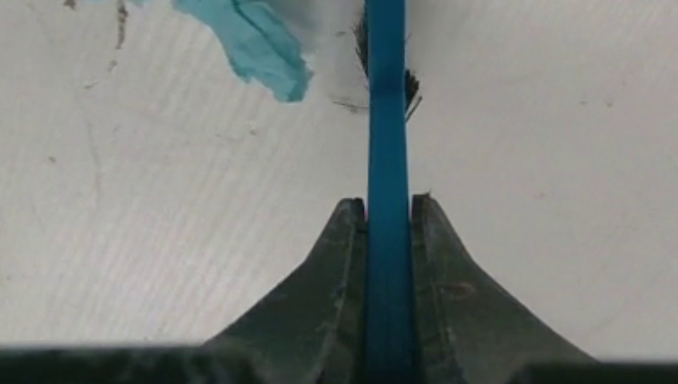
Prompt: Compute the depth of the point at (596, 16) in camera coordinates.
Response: 238 mm.

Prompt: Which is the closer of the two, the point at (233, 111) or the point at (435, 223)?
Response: The point at (435, 223), I think.

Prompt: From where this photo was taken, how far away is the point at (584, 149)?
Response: 267 mm or so.

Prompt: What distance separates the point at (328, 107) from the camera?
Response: Around 259 mm.

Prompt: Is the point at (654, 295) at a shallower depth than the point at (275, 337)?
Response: No.

